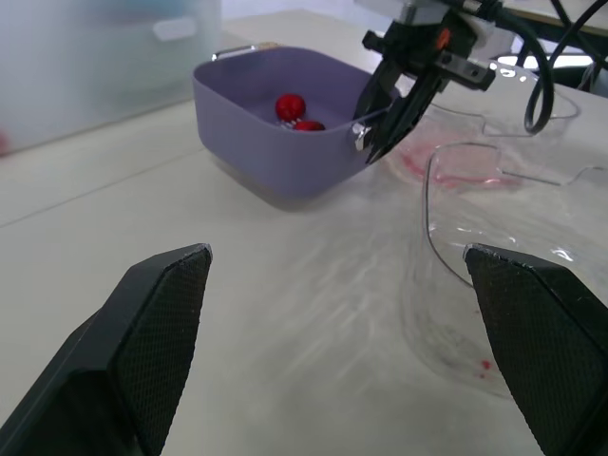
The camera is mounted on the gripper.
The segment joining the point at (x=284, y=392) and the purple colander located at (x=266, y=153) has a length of 15.7 centimeters.
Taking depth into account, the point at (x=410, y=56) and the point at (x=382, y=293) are 16.4 centimeters apart.
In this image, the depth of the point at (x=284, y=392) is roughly 18.5 centimeters.
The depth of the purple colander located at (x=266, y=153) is 26.4 centimeters.
